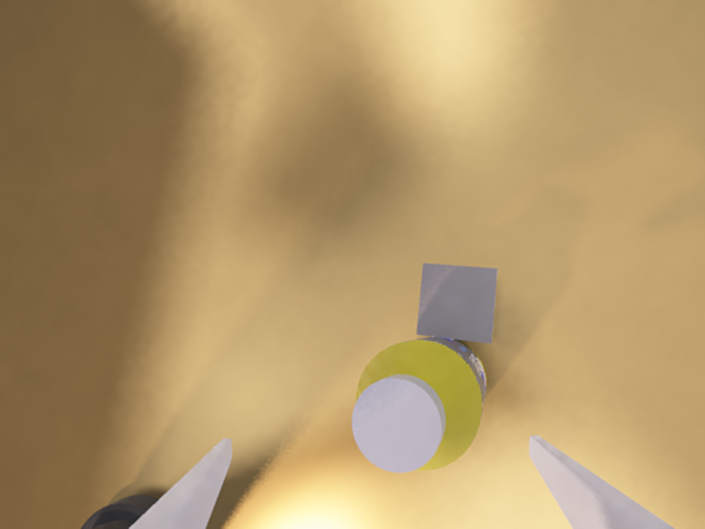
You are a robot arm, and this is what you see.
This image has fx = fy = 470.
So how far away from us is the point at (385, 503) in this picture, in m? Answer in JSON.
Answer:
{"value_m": 0.286}
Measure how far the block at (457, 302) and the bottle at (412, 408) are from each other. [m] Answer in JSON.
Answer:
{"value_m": 0.105}
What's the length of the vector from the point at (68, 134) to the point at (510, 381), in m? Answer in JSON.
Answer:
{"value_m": 0.396}
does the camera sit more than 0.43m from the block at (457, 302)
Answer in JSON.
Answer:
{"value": false}
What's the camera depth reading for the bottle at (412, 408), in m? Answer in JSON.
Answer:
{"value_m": 0.154}
